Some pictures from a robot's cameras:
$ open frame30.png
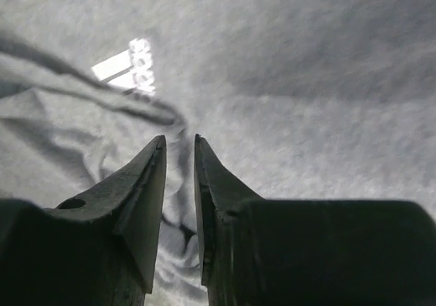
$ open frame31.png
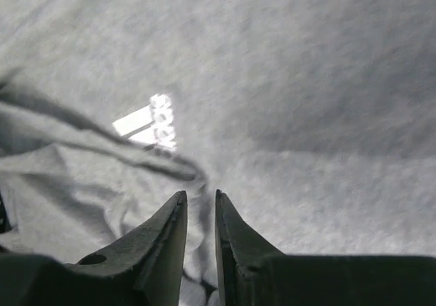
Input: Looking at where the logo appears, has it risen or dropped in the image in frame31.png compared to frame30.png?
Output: Dropped.
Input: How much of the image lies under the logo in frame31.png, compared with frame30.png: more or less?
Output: Less.
